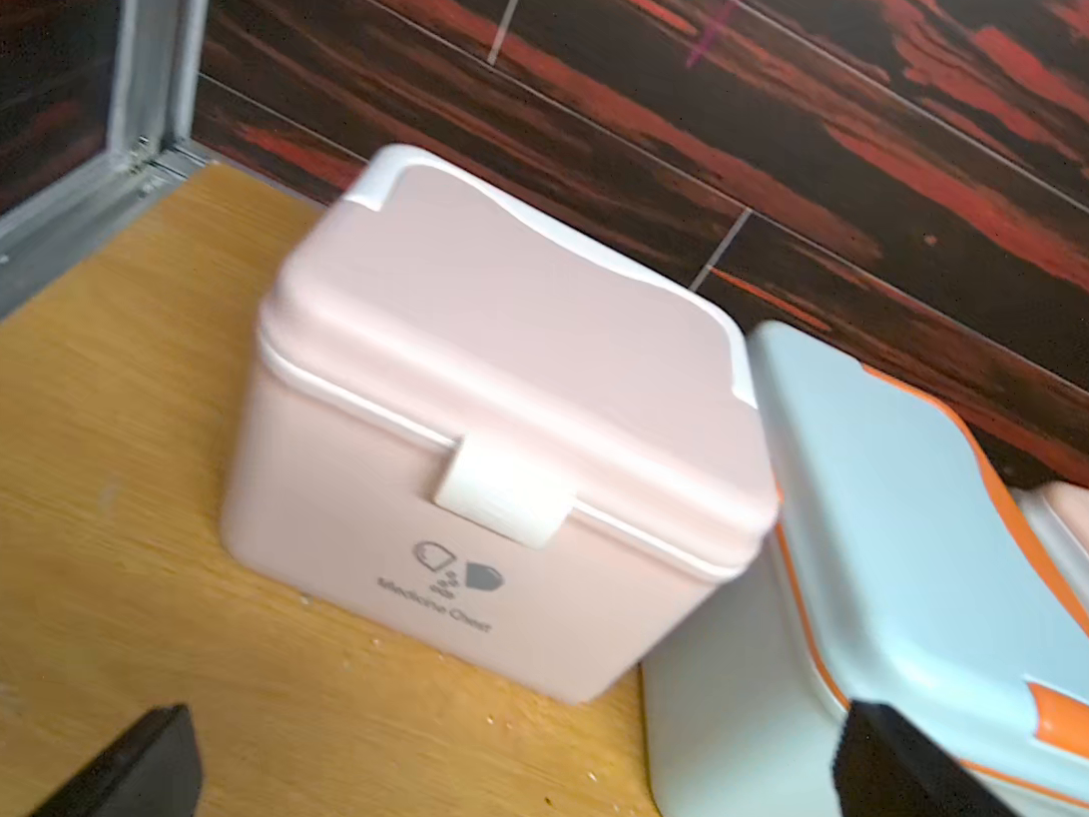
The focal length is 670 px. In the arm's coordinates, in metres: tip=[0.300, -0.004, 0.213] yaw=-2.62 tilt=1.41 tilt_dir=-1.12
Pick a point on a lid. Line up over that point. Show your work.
Lid: pixel (950, 629)
Where the gripper would land: below the picture
Gap right in the picture ≈ 0.205 m
Gap up in the picture ≈ 0.099 m
Picture right, in the arm's axes = (cos(yaw), sin(yaw)) = (cos(-2.62), sin(-2.62)) = (-0.867, -0.498)
Picture up, in the arm's axes = (-sin(yaw), cos(yaw)) = (0.498, -0.867)
Move = gap right · picture right + gap up · picture up = 0.205 · (-0.867, -0.498) + 0.099 · (0.498, -0.867) = (-0.128, -0.188) m
New position = tip + move = (0.300, -0.004) + (-0.128, -0.188) = (0.172, -0.192) m
Distance to move = √((-0.128)² + (-0.188)²) = 0.227 m
Already lined up (within 0.02 m)? 0.227 ≥ 0.02, so no
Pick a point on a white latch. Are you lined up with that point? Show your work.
White latch: pixel (497, 487)
Where the gripper would land: below the picture
Gap right in the picture ≈ 0.033 m
Gap up in the picture ≈ 0.125 m
Picture right, in the arm's axes = (cos(yaw), sin(yaw)) = (cos(-2.62), sin(-2.62)) = (-0.867, -0.498)
Picture up, in the arm's axes = (-sin(yaw), cos(yaw)) = (0.498, -0.867)
Move = gap right · picture right + gap up · picture up = 0.033 · (-0.867, -0.498) + 0.125 · (0.498, -0.867) = (0.034, -0.125) m
New position = tip + move = (0.300, -0.004) + (0.034, -0.125) = (0.334, -0.129) m
Distance to move = √(0.034² + (-0.125)²) = 0.130 m
Lined up (within 0.02 m)? 0.130 ≥ 0.02, so no
